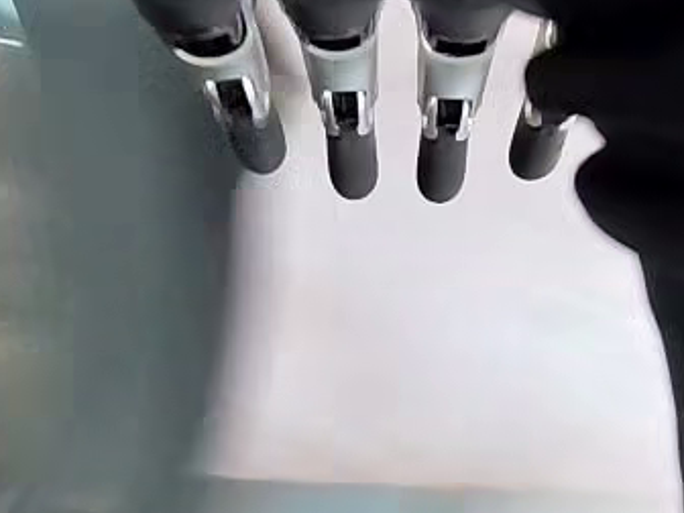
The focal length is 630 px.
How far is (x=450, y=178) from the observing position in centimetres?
20.6

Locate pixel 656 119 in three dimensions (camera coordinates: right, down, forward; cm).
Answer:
(2.5, -1.1, 4.9)

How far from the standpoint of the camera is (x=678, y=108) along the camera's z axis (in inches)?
1.84

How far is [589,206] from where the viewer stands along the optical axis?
0.209ft

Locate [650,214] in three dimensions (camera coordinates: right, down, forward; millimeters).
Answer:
(27, -4, 53)

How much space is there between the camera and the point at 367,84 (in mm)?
166

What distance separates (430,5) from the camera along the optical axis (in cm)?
8.0

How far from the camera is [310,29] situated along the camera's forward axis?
11.1 centimetres

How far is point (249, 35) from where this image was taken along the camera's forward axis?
0.132m

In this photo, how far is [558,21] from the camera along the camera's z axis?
5.8 centimetres

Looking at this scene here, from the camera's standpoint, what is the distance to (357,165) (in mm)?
188
